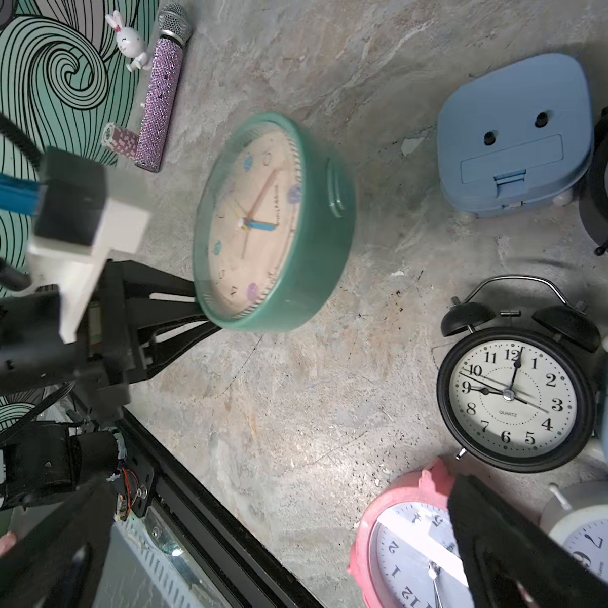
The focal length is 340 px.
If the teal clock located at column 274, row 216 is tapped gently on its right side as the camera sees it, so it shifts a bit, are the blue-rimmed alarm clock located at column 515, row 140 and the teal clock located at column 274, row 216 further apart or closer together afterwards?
further apart
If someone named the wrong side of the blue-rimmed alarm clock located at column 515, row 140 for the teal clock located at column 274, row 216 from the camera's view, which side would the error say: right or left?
right
